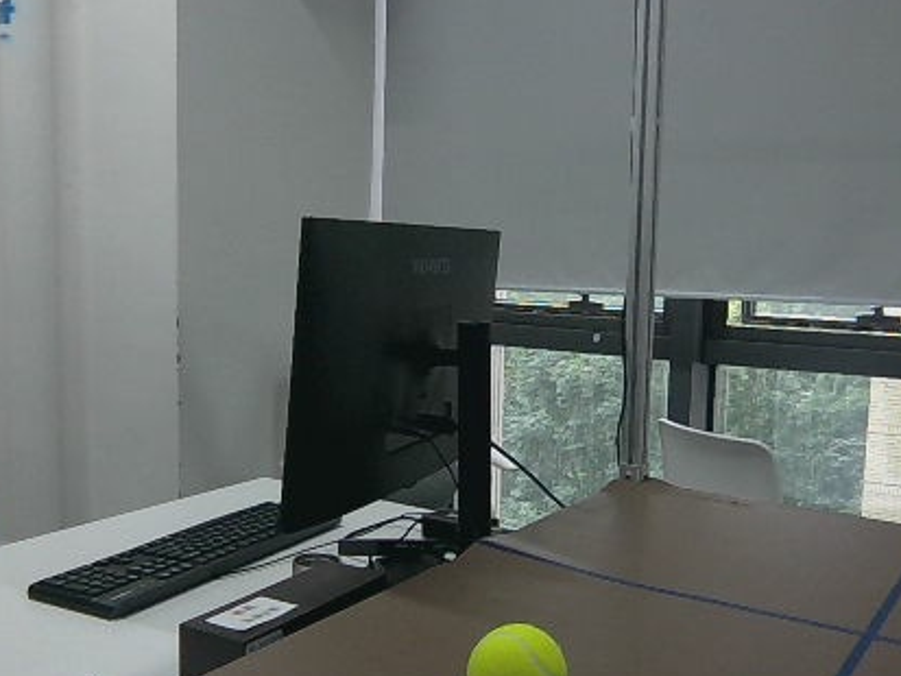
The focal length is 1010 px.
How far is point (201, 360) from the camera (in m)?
2.444
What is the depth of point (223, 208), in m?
2.459
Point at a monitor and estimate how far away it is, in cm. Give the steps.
Location: (393, 297)
Endpoints: (385, 498), (399, 224)
Size in the image = sqrt((399 - 385)^2 + (498 - 224)^2) = 274 px
True size: about 32.1 cm
Depth = focal length * true size / size in the image = 1010 * 32.1 / 274 = 118.3 cm
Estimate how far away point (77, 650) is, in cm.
104.1
